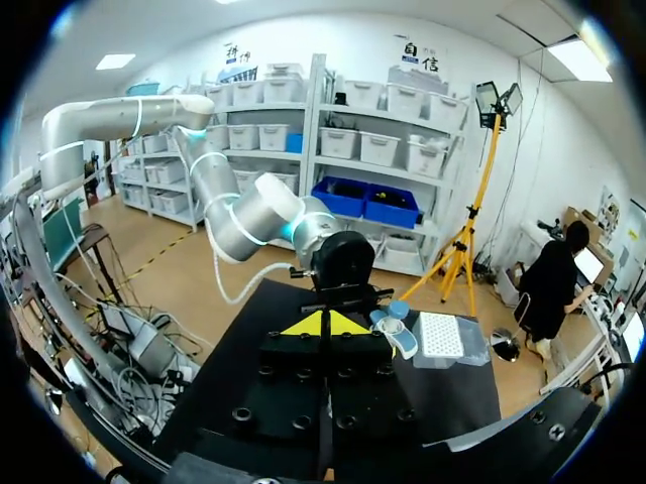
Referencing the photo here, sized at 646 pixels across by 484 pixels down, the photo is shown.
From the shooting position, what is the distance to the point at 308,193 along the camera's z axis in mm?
1708

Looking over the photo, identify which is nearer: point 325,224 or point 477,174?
point 325,224

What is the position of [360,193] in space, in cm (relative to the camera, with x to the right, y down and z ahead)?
(29.9, -38.2, 187.0)

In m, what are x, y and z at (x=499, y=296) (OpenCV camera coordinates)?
(1.830, 0.655, 1.653)

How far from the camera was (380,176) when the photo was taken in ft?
6.68

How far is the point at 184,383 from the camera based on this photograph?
0.68m

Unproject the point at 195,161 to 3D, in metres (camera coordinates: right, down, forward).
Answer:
(-0.297, -0.166, 0.392)

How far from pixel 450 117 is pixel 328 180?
4.160 feet

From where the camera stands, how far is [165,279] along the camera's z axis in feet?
4.82

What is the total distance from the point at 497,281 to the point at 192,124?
2.76 meters

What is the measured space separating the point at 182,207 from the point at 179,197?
6.09 inches

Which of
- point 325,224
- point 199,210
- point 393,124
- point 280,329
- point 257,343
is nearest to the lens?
point 325,224

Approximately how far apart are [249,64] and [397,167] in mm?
1996

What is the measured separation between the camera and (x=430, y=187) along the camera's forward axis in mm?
1925

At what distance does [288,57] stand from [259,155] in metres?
1.18

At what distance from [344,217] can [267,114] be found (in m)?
1.35

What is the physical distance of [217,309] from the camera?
53.28 inches

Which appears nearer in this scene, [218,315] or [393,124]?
[218,315]

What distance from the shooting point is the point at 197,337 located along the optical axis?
1.10m

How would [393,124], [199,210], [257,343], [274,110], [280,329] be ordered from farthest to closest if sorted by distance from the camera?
[199,210], [274,110], [393,124], [280,329], [257,343]

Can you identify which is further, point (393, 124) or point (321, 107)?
point (393, 124)

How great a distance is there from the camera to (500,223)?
180.2 centimetres

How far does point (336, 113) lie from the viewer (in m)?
1.74
